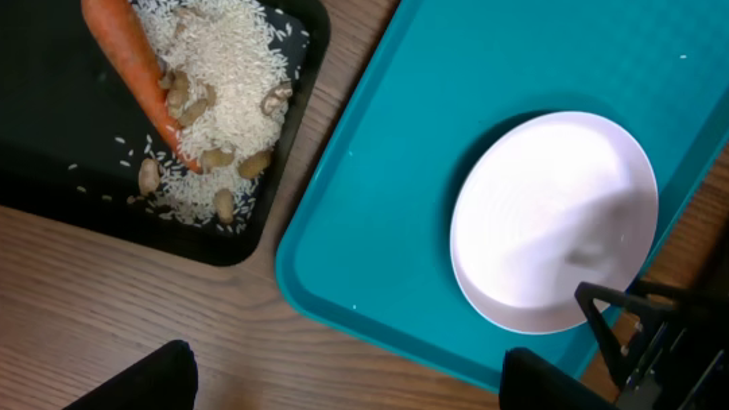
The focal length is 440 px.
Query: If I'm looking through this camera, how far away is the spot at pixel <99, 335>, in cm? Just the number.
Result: 32
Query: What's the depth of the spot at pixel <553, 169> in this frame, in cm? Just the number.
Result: 36
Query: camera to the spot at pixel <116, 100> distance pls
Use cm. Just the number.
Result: 29
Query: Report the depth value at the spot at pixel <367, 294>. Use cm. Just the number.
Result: 36
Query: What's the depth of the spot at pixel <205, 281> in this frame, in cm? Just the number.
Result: 33
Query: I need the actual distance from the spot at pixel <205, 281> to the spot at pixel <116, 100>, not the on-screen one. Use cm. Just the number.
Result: 14
